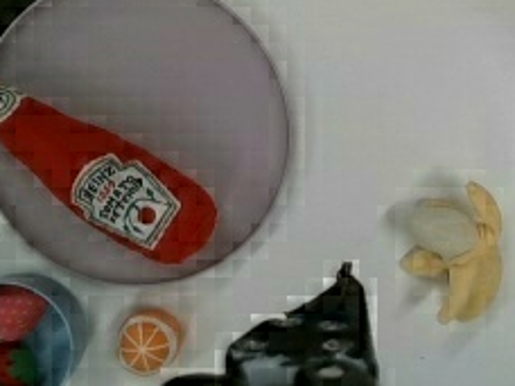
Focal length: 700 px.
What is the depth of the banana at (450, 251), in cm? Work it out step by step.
Actual span: about 7.4 cm
Opposite edges: (407, 253), (497, 250)
Apparent span = sqrt((497 - 407)^2 + (253 - 250)^2) = 90 px
Distance from the camera = focal length * actual span / apparent span = 700 * 7.4 / 90 = 57.6 cm
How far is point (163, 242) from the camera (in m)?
0.523
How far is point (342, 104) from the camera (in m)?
0.589
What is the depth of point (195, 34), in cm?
57.8
